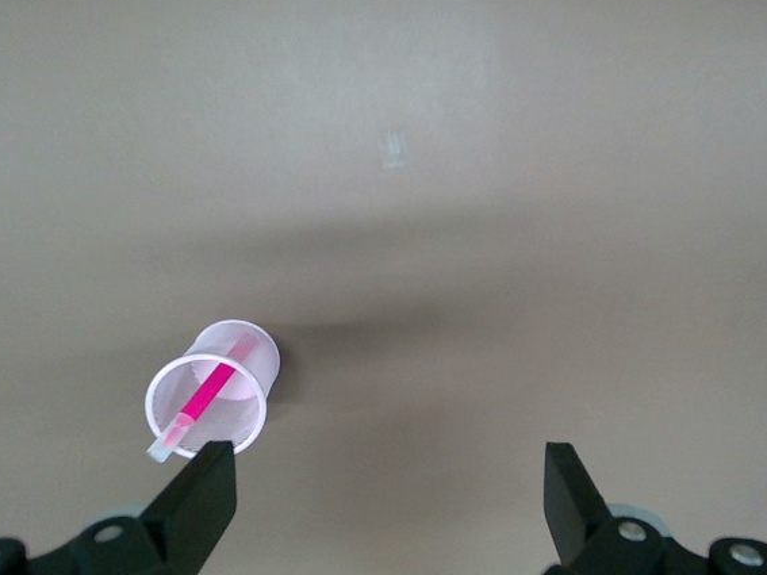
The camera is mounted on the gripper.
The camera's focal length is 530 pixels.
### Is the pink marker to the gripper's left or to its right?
left

